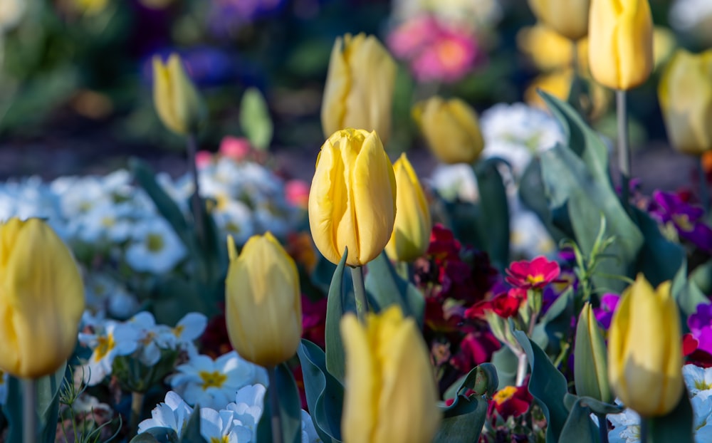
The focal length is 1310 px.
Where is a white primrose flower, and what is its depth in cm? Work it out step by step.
Location: (154, 247)
Endpoints: (132, 235), (179, 261)
Size in pixels = sqrt((179 - 132)^2 + (261 - 235)^2) = 54 px
Actual size ≈ 3.5 cm
Depth = focal length * actual size / size in pixels = 1310 * 3.5 / 54 = 84.9 cm
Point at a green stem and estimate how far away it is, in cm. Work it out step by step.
Location: (623, 147)
Endpoints: (620, 90), (629, 212)
Size in pixels = sqrt((629 - 620)^2 + (212 - 90)^2) = 122 px
Actual size ≈ 6.3 cm
Depth = focal length * actual size / size in pixels = 1310 * 6.3 / 122 = 67.6 cm
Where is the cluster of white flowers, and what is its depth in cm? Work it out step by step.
Location: (134, 341)
Endpoints: (82, 344), (206, 325)
Size in pixels = sqrt((206 - 82)^2 + (344 - 325)^2) = 125 px
Actual size ≈ 5.9 cm
Depth = focal length * actual size / size in pixels = 1310 * 5.9 / 125 = 61.8 cm
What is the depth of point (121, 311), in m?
0.770
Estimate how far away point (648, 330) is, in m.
0.446
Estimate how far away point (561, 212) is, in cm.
66.1
